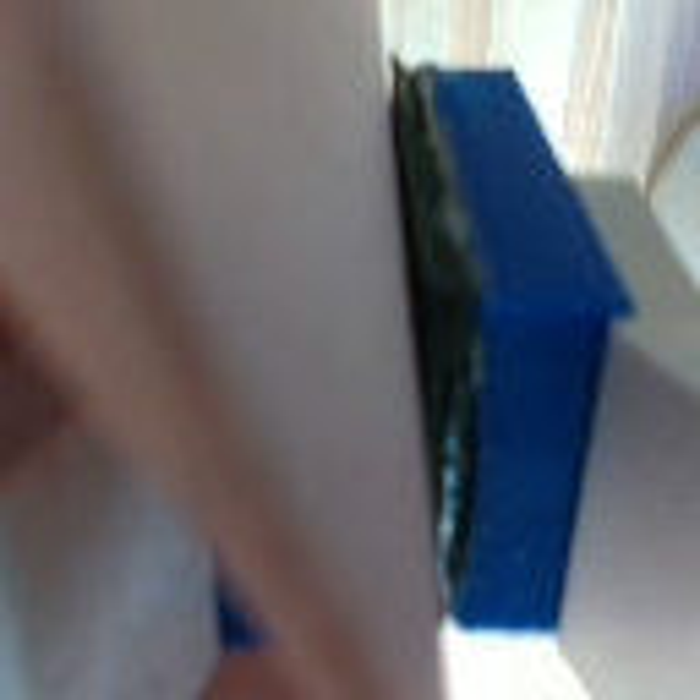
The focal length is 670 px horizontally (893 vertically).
(1) Work out how far the surface at column 675, row 133 is from the surface at column 626, row 84.
Solution: approximately 0.054m
(2) How far does the surface at column 604, row 101 sit from the surface at column 620, row 84?
Solution: approximately 0.015m
(3) Let me know the depth of the surface at column 604, row 101.
Solution: approximately 0.541m
(4) What's the straight distance from the surface at column 631, row 95 over to the surface at column 582, row 139?
Solution: approximately 0.045m
(5) Tell me how far into the scene the surface at column 631, row 95 sits, measured from the camera.
Solution: approximately 0.542m
